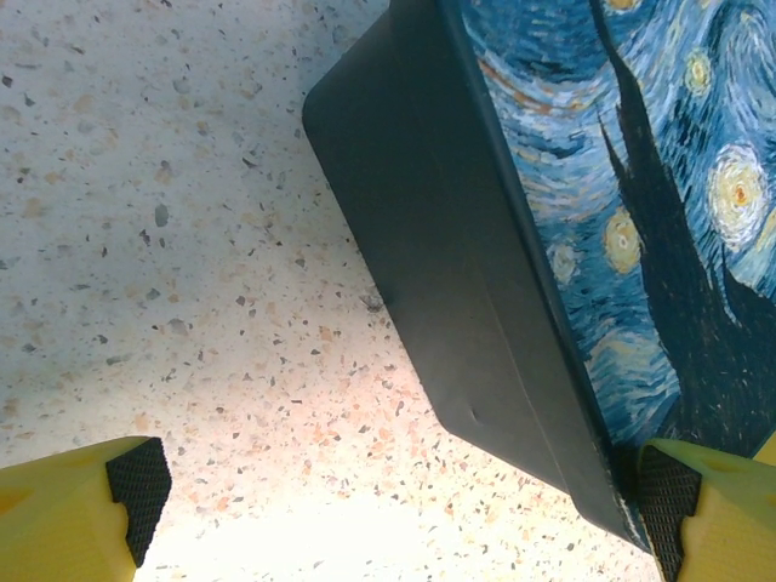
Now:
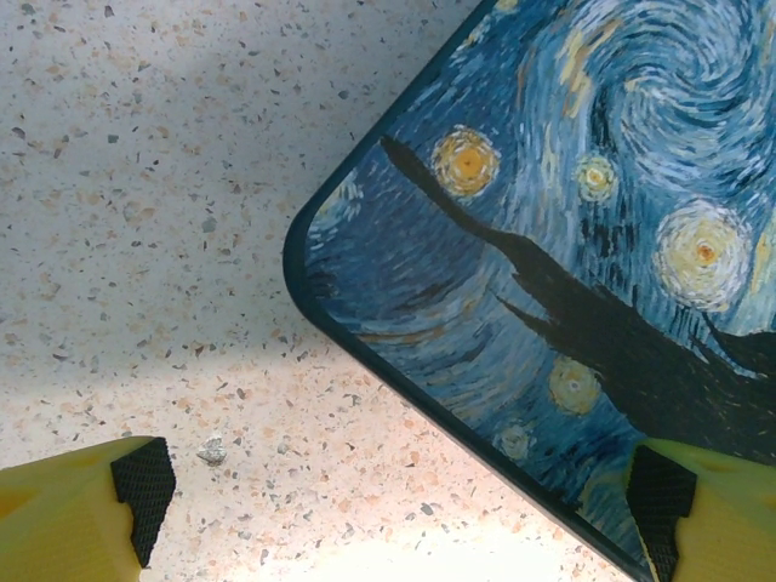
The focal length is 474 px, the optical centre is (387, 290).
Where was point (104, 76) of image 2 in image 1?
out of view
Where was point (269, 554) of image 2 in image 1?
[405, 406]
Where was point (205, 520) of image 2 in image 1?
[357, 364]
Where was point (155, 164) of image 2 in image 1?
out of view
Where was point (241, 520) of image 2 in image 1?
[388, 369]
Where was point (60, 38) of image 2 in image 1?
out of view
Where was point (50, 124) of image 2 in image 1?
out of view
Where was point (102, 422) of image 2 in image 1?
[279, 243]
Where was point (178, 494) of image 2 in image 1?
[338, 332]
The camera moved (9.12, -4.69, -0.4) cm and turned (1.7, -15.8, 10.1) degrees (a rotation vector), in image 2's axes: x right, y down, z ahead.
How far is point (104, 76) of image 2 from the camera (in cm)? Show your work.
Match in image 1: out of view, so can't triangulate
Depth by eye ≈ 14.5 cm
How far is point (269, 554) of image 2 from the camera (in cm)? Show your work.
Match in image 1: (405, 406)
Lens distortion: small
Corrected for the turn = (405, 406) rotated by (-1.7, 15.8, -10.1) degrees = (564, 411)
Disparity in x = 564 − 269 = 295 px
Pixels from centre = 564 − 387 = 177 px
Depth = (focal length × move right − pixels from centre × move ahead) ÷ disparity = (474 × 9.12 − 177 × (-0.4)) ÷ 295 = (4322.88 − (-70.8)) ÷ 295 = 4393.68 ÷ 295 = 14.9 cm
